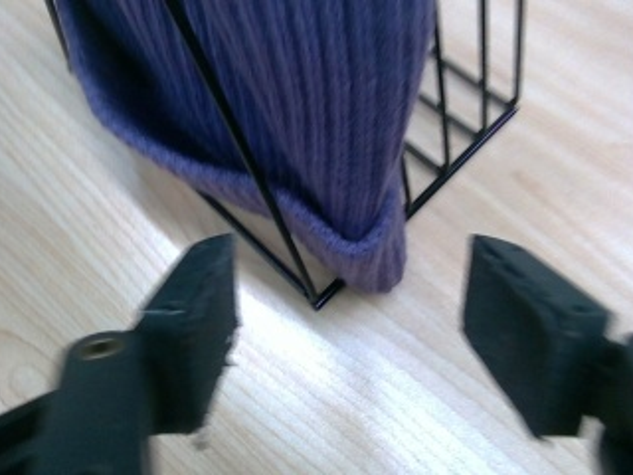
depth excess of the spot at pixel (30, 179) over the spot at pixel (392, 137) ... 9.8cm
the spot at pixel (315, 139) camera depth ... 11.3cm
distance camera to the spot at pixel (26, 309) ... 18.2cm
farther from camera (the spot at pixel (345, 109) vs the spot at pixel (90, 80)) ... The spot at pixel (90, 80)
